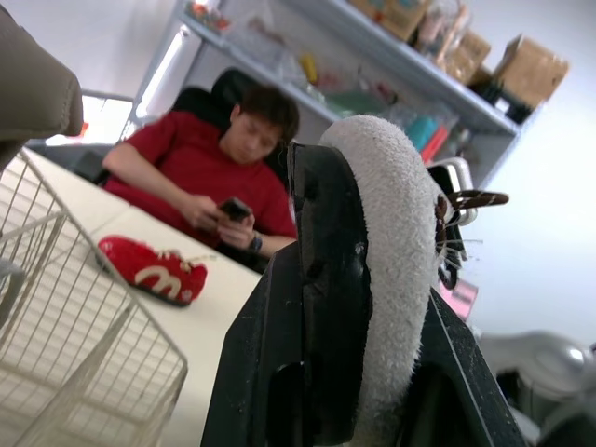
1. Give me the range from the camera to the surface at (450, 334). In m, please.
0.066 meters.
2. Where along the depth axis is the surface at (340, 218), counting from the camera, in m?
0.064 meters.
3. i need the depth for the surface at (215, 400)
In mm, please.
56 millimeters.
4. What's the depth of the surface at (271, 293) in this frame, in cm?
6.9 centimeters.
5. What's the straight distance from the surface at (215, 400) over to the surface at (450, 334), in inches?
1.7 inches.
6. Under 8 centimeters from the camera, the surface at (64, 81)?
No.
